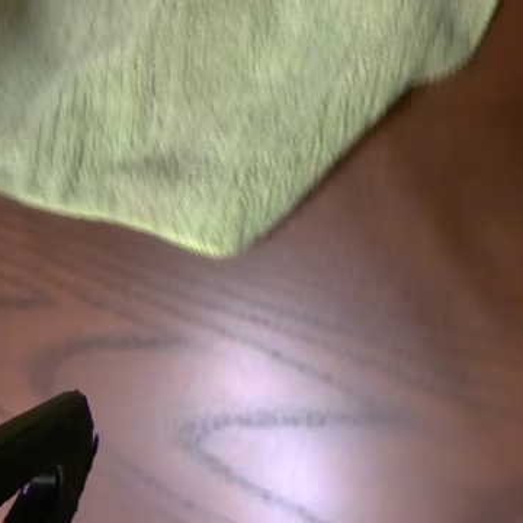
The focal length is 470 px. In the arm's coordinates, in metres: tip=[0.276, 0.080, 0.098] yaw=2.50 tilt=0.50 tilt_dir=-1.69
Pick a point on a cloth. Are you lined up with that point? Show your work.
Cloth: at (159, 116)
Where the gripper would land: (383, 340)
Error right in the picture ≈ -0.108 m
Error up in the picture ≈ 0.103 m
Picture right, in the arm's axes = (cos(yaw), sin(yaw)) = (cos(2.50), sin(2.50)) = (-0.801, 0.598)
Picture up, in the arm's axes = (-sin(yaw), cos(yaw)) = (-0.598, -0.801)
Move = error right × picture right + error up × picture up = -0.108 × (-0.801, 0.598) + 0.103 × (-0.598, -0.801) = (0.025, -0.147) m
New position = tip + move = (0.276, 0.080) + (0.025, -0.147) = (0.301, -0.067) m
Distance to move = √(0.025² + (-0.147)²) = 0.149 m
Lined up (within 0.02 m)? 0.149 ≥ 0.02, so no
